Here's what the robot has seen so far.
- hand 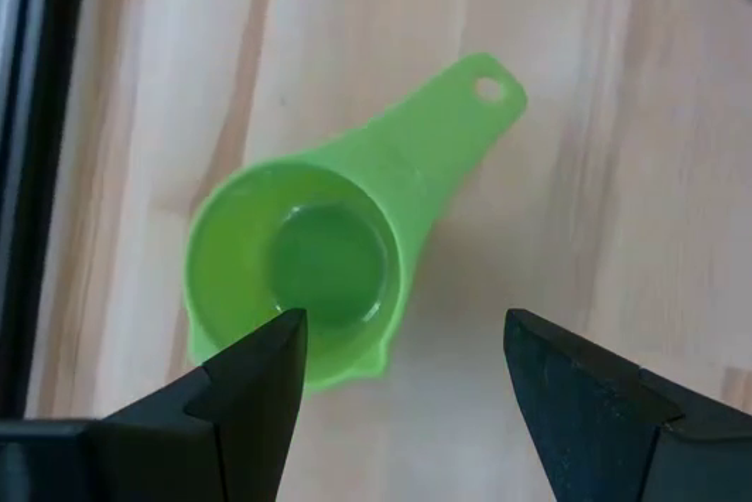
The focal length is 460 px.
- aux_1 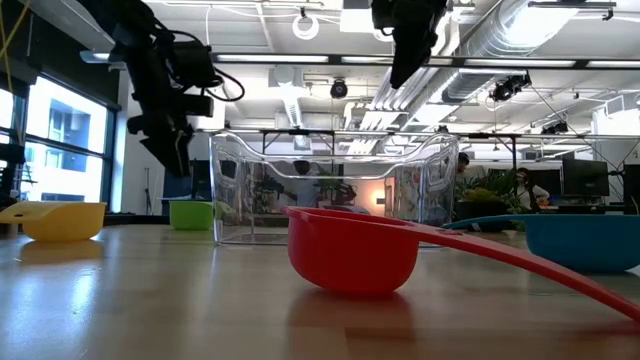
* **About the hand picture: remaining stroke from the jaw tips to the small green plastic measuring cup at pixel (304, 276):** 88 millimetres
